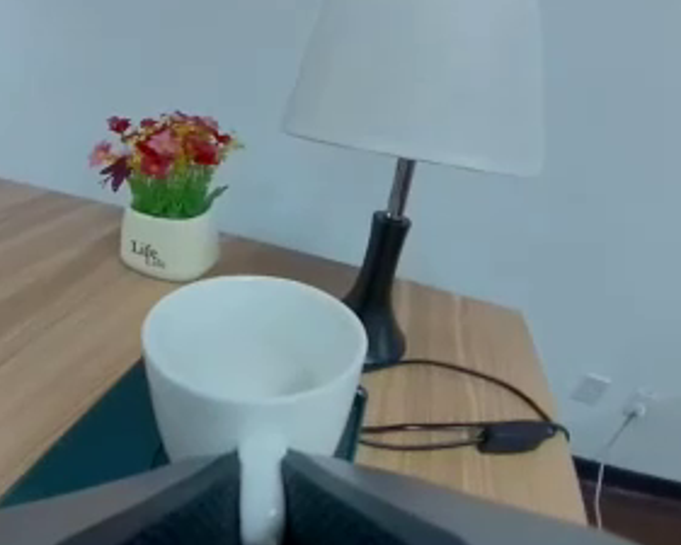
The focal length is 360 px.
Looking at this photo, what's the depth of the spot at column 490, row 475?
~264 millimetres.
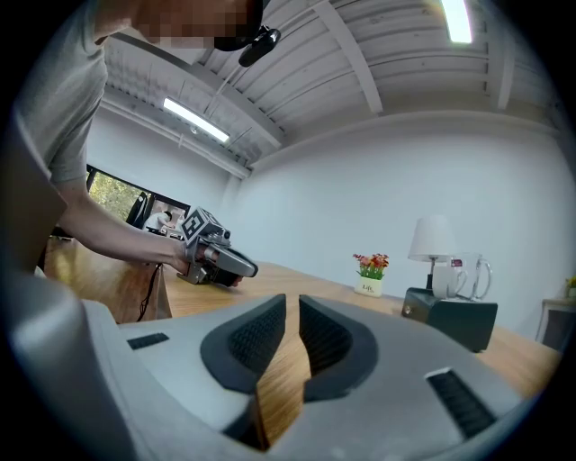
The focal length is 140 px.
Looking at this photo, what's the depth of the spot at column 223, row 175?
~3407 millimetres.
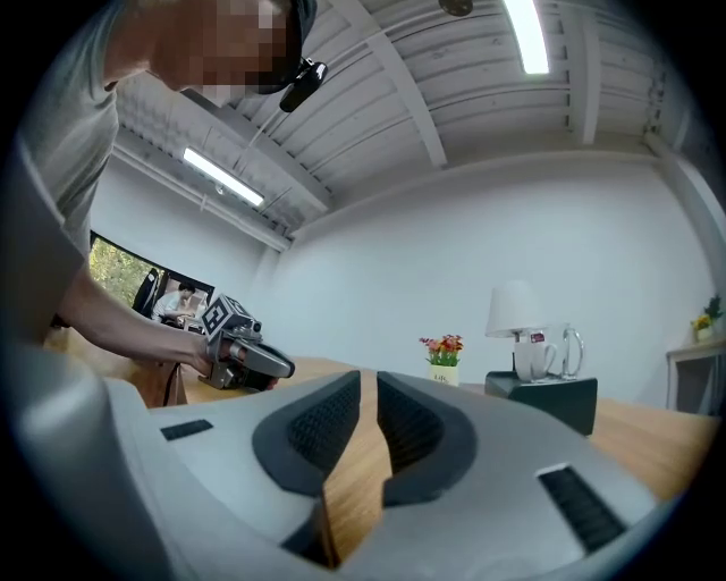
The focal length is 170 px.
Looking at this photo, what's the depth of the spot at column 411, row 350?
~1315 millimetres.
